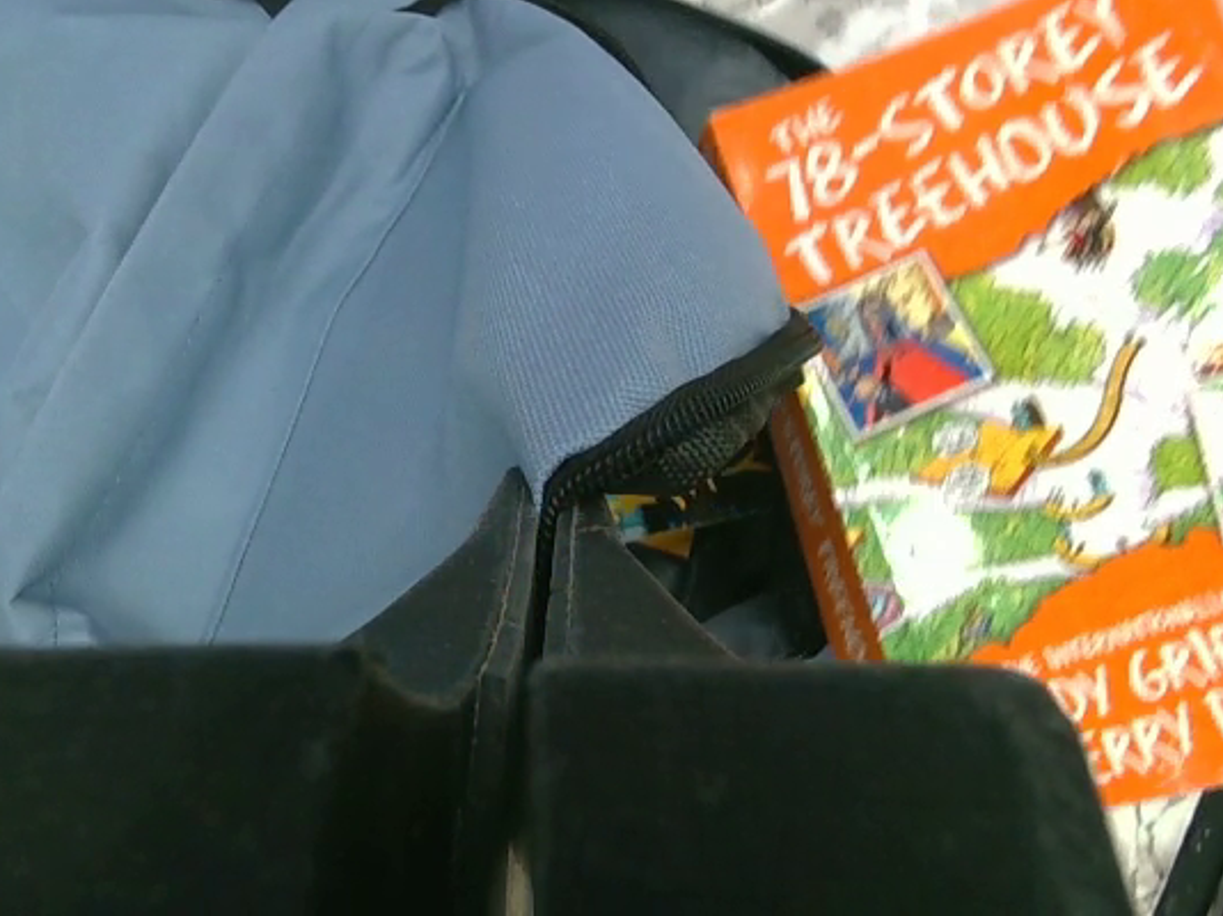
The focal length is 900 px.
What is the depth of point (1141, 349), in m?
0.22
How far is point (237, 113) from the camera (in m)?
0.29
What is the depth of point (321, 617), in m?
0.27
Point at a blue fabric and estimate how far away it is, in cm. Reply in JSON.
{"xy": [234, 287], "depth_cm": 29.3}
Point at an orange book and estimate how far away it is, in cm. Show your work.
Location: (1038, 218)
Endpoints: (976, 20), (1156, 796)
Span in the image = √((1156 − 976)² + (796 − 20)²) = 797 px
Physical span ≈ 19.8 cm
Distance = focal length × physical span ÷ span in the image = 900 × 19.8 ÷ 797 = 22.4 cm
